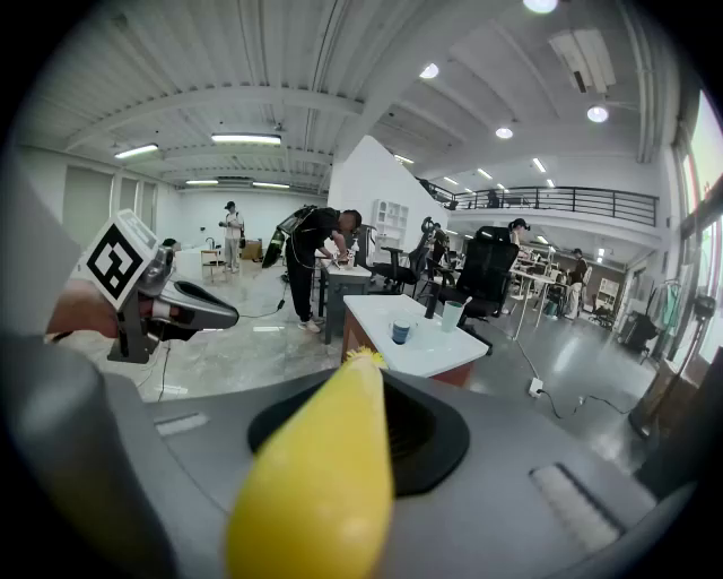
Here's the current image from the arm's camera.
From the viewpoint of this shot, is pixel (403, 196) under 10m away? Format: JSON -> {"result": true}
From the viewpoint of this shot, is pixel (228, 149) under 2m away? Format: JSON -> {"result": false}
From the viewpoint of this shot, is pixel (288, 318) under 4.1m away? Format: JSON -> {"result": true}
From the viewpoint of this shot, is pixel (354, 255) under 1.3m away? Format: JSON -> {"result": false}
